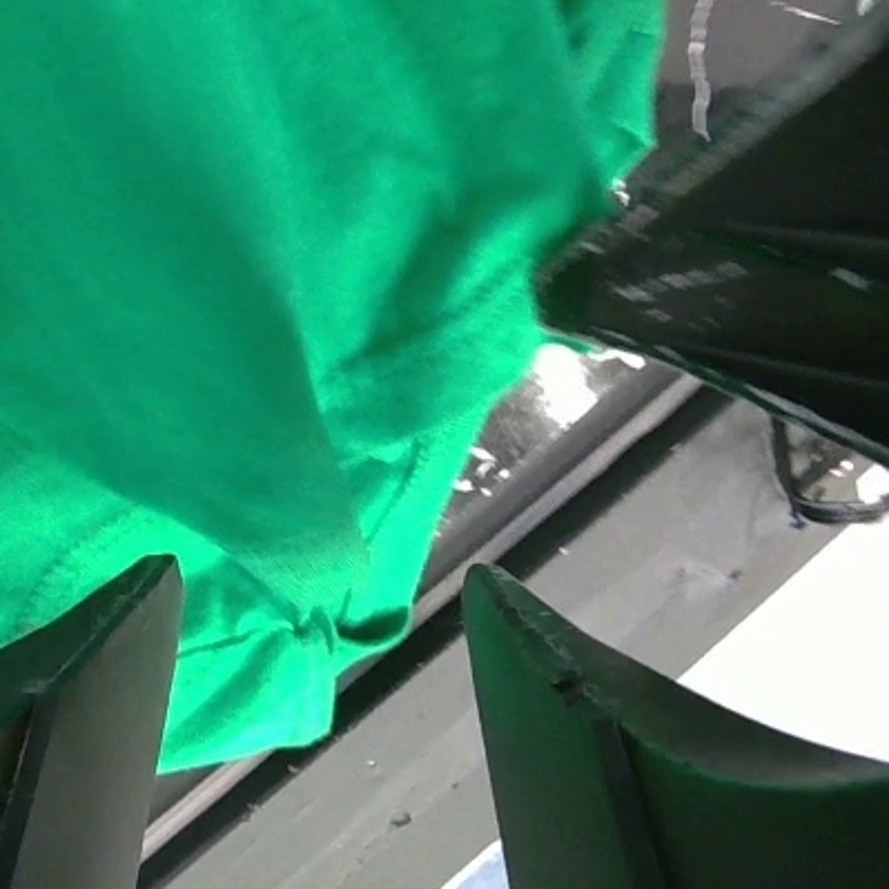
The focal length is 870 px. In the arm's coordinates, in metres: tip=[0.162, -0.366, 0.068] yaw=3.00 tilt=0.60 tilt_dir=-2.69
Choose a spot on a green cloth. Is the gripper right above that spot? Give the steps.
Green cloth: at (54, 255)
Spot straight below the gripper: (310, 568)
Offset right in the image ≈ -0.032 m
Offset up in the image ≈ 0.056 m
Image right, in the arm's axes = (cos(yaw), sin(yaw)) = (cos(3.00), sin(3.00)) = (-0.990, 0.141)
Image up, in the arm's axes = (-sin(yaw), cos(yaw)) = (-0.141, -0.990)
Move = offset right * image right + offset up * image up = -0.032 * (-0.990, 0.141) + 0.056 * (-0.141, -0.990) = (0.024, -0.060) m
New position = tip + move = (0.162, -0.366) + (0.024, -0.060) = (0.186, -0.426) m
Distance to move = sqrt(0.024^2 + (-0.060)^2) = 0.065 m
Lined up (within 0.02 m)? 0.065 >= 0.02, so no
